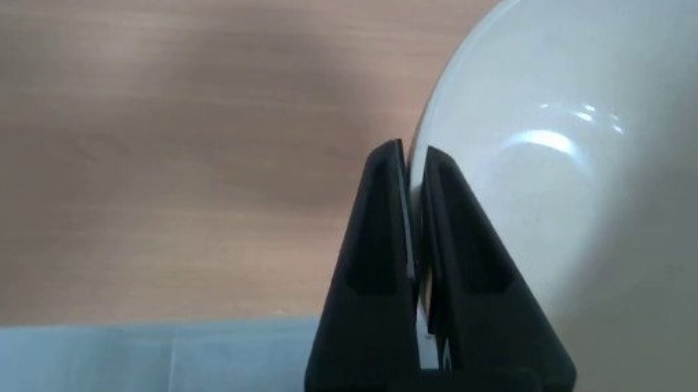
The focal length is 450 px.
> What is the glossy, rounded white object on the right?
It is a white bowl or similar dish.
> distance from camera to point x=671, y=193 in mm? Number only.
159
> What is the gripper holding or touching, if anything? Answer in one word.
Bowl
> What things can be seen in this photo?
A black two-fingered gripper, a white bowl or dish, a light brown wood-grain surface and a blue-grey surface with a thin line across it are in view.
> How far into the scene is point x=119, y=66, counting from the camera in mm? Number only.
325
> Please tell me the depth of the bowl @ x=626, y=176 as seen from the camera. (in mm) Number only.
163
